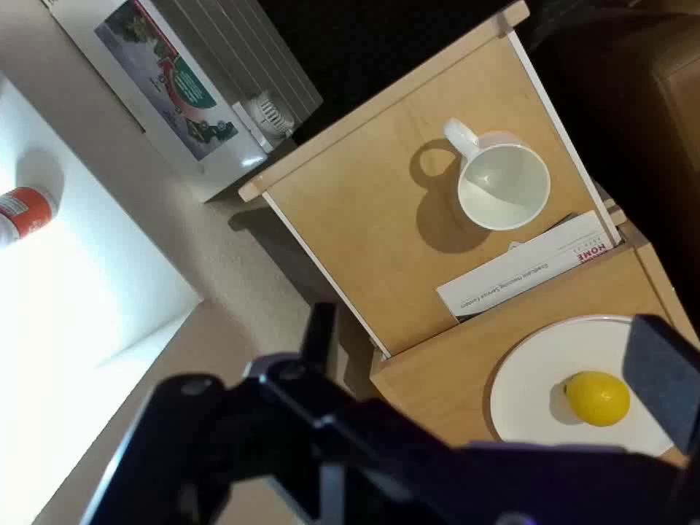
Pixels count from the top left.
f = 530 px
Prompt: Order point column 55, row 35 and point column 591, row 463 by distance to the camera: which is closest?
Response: point column 591, row 463

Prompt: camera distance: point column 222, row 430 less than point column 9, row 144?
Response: yep

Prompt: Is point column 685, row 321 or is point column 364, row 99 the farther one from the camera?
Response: point column 364, row 99

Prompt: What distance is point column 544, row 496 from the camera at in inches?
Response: 3.1 inches

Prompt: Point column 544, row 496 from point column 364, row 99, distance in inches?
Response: 51.4 inches

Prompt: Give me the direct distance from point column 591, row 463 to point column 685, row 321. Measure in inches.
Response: 26.7 inches

